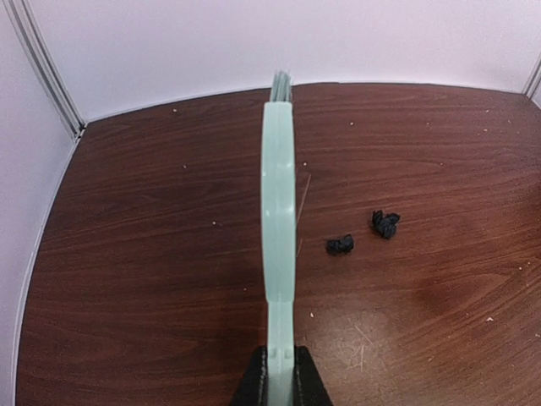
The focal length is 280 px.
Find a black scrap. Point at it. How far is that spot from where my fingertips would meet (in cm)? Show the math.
Where the fingertips would meet: pixel (280, 359), depth ≈ 9.3 cm
Black scrap: pixel (384, 224), depth ≈ 30.2 cm
Forward = object depth - fingertip depth = 30.2 - 9.3 = 20.9 cm
Right of the fingertips ≈ 11.8 cm
Down from the fingertips ≈ -3.9 cm
Distance = √(forward² + right² + down²) = √(20.9² + 11.8² + (-3.9)²) = 24.3 cm
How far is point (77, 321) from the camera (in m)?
0.25
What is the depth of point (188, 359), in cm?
23.7
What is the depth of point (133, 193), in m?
0.36
